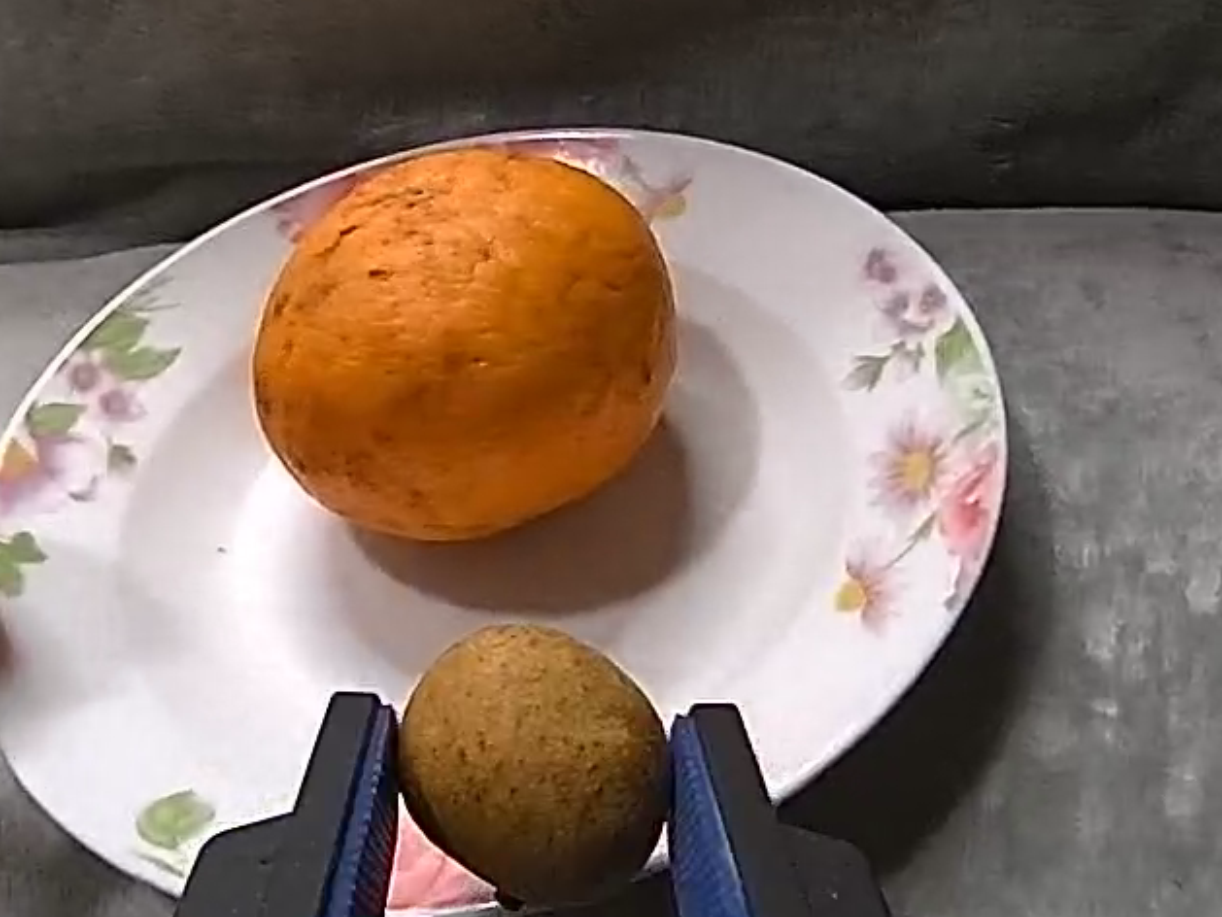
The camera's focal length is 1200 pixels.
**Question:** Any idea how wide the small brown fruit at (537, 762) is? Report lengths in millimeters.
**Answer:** 29mm.

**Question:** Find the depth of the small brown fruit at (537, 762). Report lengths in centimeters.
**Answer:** 11.0cm.

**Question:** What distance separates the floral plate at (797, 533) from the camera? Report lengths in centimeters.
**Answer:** 19.0cm.

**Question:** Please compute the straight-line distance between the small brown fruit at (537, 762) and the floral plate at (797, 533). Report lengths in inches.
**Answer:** 3.6in.

